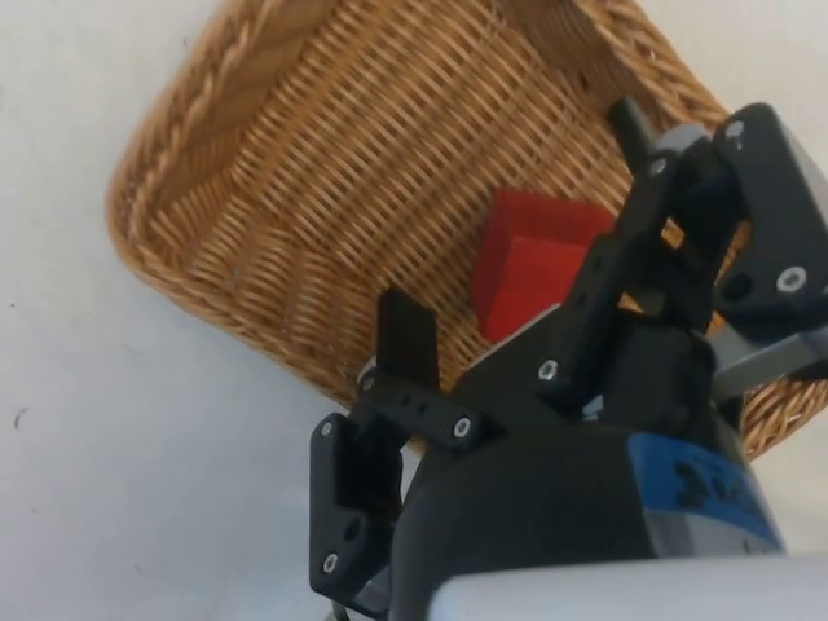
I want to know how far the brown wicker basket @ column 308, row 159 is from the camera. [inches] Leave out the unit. 13.3
